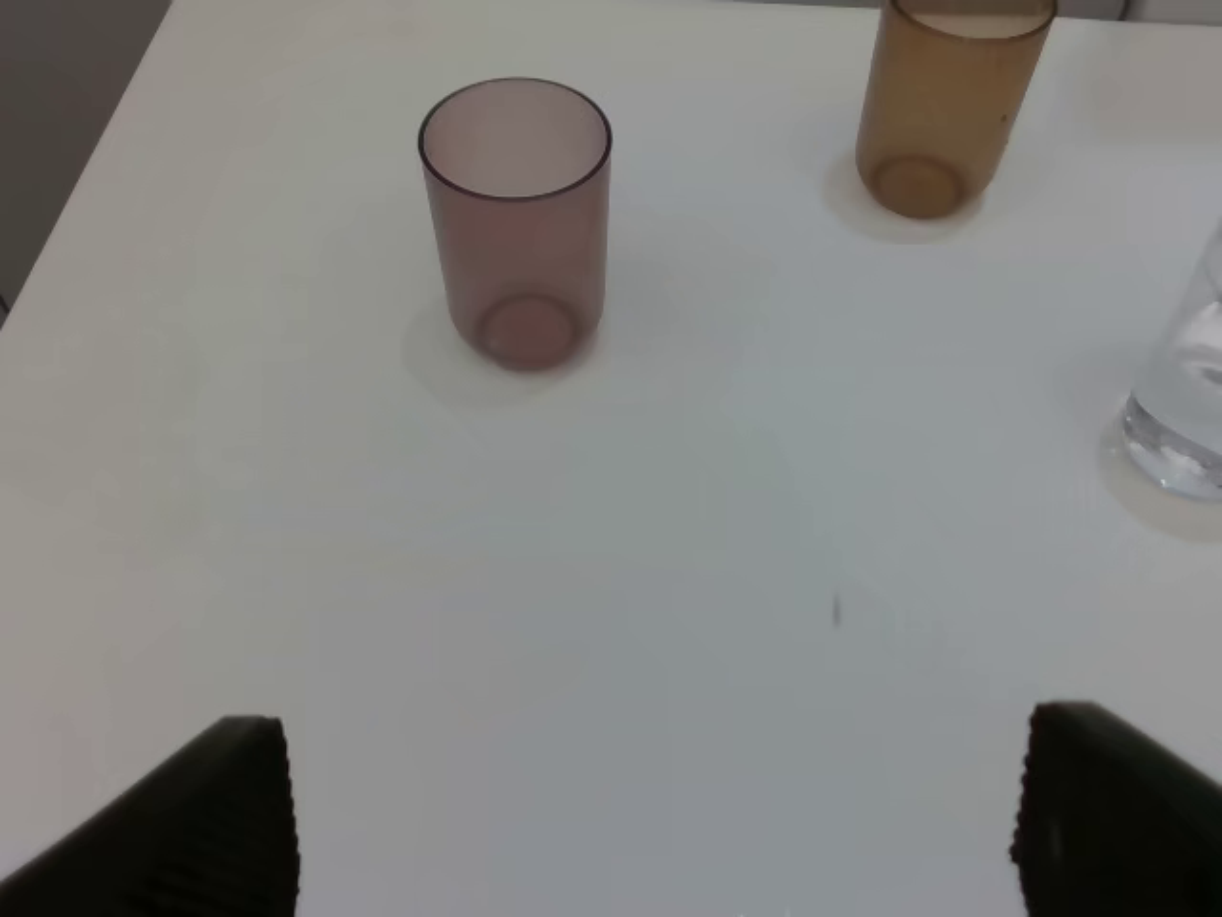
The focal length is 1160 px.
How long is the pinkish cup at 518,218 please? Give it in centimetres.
10 centimeters
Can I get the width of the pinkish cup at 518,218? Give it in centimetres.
6 centimeters
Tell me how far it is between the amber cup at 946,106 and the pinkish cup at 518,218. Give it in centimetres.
19 centimeters
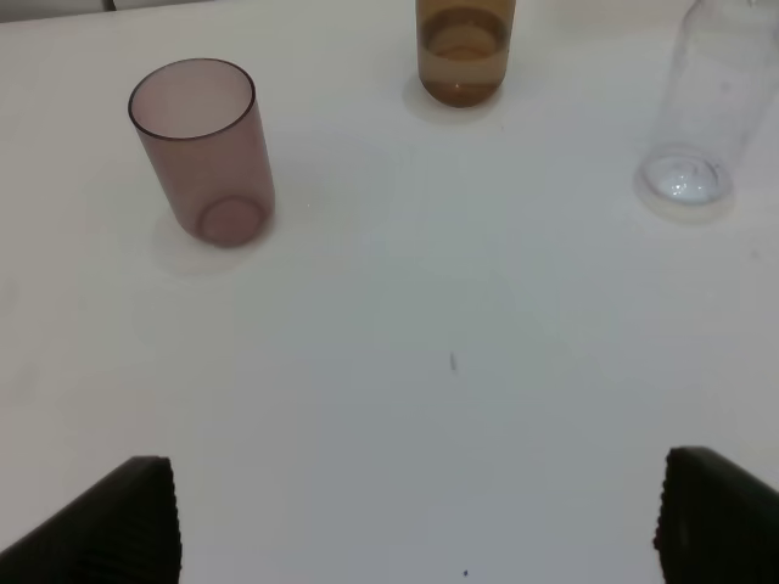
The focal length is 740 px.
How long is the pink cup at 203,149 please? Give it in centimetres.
11 centimeters
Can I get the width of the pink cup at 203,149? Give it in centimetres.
6 centimeters
